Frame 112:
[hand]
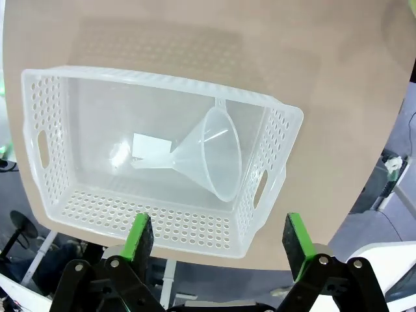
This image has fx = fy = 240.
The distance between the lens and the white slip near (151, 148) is 30.2 cm.
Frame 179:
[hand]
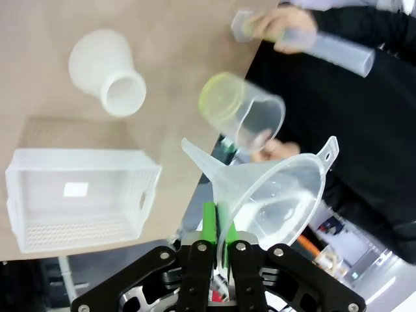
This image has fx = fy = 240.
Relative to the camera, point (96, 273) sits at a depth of 191.7 cm.
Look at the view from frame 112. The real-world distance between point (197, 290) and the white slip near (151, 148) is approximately 203.5 cm.
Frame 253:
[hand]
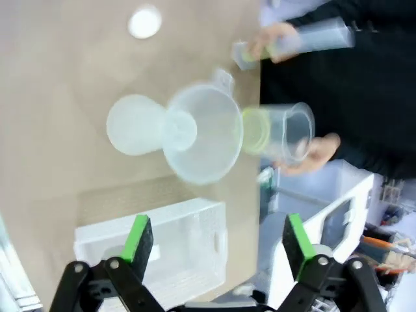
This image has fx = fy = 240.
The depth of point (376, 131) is 42.6 cm.
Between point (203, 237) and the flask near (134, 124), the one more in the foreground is the flask near (134, 124).
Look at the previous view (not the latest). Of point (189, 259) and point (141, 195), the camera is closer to point (189, 259).
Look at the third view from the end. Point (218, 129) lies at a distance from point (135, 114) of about 10.5 cm.
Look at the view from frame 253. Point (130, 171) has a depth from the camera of 40.5 cm.
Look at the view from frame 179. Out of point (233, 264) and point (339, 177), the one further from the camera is point (339, 177).
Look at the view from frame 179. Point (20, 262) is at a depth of 114.6 cm.
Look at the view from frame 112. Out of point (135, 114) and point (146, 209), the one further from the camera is point (146, 209).
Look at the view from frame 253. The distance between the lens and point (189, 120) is 27.1 cm.
